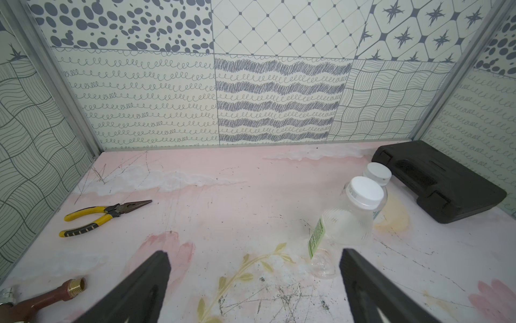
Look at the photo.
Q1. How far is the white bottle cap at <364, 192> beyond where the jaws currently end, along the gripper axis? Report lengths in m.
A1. 0.12

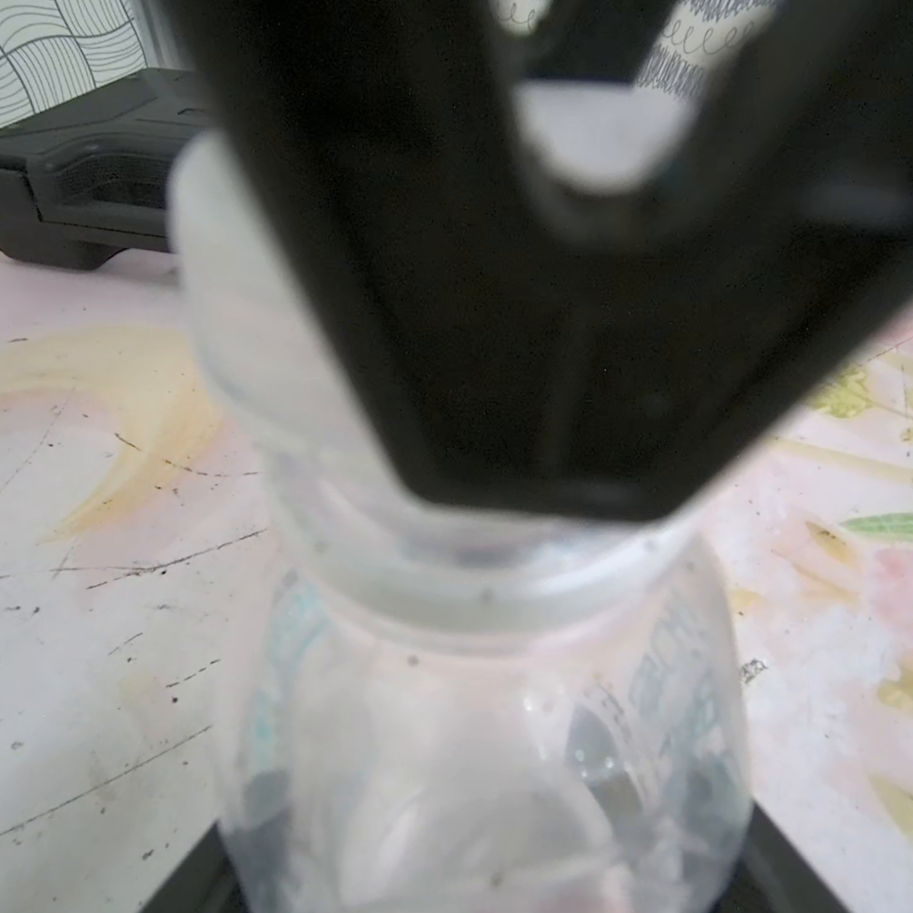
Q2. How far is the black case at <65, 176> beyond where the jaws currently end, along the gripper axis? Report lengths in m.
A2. 0.31

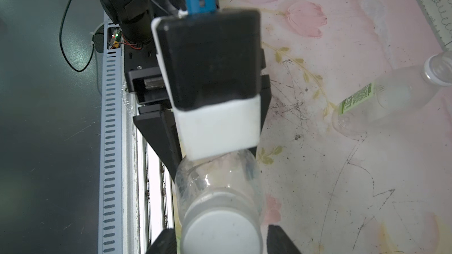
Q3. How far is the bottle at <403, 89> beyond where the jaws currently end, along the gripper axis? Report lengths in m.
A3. 0.20

